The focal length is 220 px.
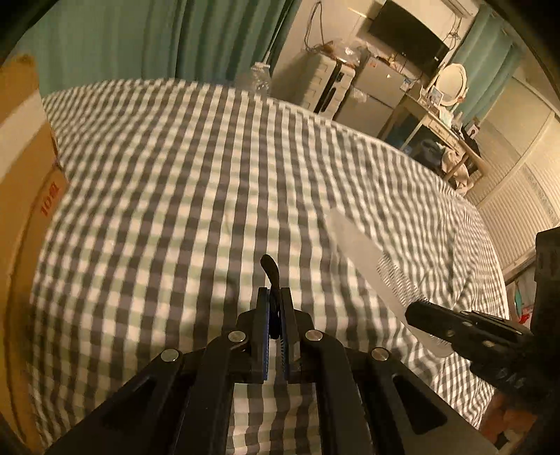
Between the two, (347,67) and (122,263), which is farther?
(347,67)

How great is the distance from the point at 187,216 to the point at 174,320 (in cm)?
7.3

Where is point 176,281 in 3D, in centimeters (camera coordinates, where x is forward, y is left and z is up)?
(12.2, 5.9, -2.7)

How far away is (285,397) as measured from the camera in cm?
10.3

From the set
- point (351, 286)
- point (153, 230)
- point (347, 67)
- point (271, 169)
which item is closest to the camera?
point (153, 230)

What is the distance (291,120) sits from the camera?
237 millimetres

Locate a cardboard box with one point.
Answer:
[25,168]

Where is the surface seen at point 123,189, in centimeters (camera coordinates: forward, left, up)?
(13.7, 11.7, 3.8)

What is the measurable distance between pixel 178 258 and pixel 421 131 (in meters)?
1.839

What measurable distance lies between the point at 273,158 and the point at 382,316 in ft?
0.571

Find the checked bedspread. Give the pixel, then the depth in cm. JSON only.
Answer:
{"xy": [196, 182], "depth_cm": 16.1}

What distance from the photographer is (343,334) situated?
135 millimetres

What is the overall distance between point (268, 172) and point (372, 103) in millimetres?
1497

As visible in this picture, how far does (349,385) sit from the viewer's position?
49 millimetres

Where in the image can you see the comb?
[368, 259]

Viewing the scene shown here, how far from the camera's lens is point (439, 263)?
8.31 inches

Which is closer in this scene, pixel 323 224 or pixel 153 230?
pixel 153 230

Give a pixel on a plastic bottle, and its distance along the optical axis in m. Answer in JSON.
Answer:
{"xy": [261, 75], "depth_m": 0.996}

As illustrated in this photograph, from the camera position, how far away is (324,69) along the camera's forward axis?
3.290 feet

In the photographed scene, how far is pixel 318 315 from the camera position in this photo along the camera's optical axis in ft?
0.455

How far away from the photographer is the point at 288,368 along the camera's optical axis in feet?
0.215

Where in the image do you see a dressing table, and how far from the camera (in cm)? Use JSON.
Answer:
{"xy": [439, 128], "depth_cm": 114.2}

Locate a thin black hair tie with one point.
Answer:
(271, 268)
